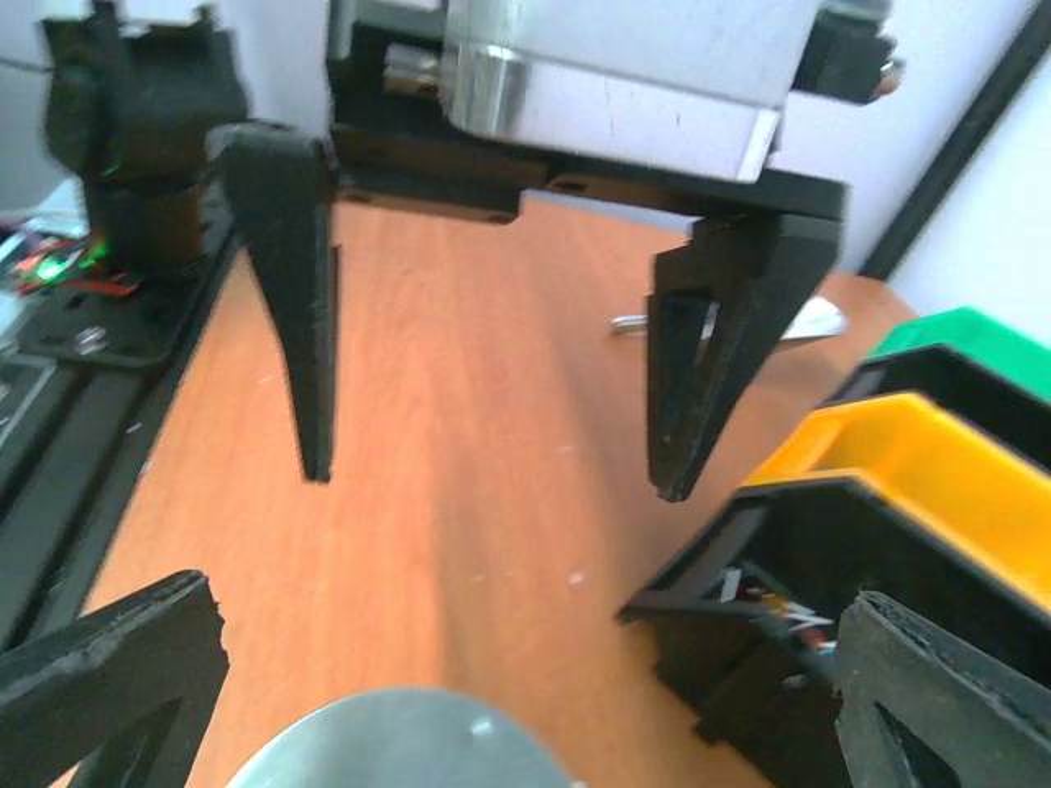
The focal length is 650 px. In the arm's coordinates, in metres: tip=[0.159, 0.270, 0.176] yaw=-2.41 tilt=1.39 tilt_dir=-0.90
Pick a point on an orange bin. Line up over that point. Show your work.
Orange bin: pixel (920, 444)
Where the gripper would land: below the picture
Error right in the picture ≈ 0.272 m
Error up in the picture ≈ 0.237 m
Picture right, in the arm's axes = (cos(yaw), sin(yaw)) = (cos(-2.41), sin(-2.41)) = (-0.744, -0.668)
Picture up, in the arm's axes = (-sin(yaw), cos(yaw)) = (0.668, -0.744)
Move = error right * picture right + error up * picture up = 0.272 * (-0.744, -0.668) + 0.237 * (0.668, -0.744) = (-0.044, -0.358) m
Target = tip + move = (0.159, 0.270) + (-0.044, -0.358) = (0.115, -0.088) m
Distance to move = sqrt((-0.044)^2 + (-0.358)^2) = 0.361 m
Already lined up (within 0.02 m)? 0.361 >= 0.02, so no
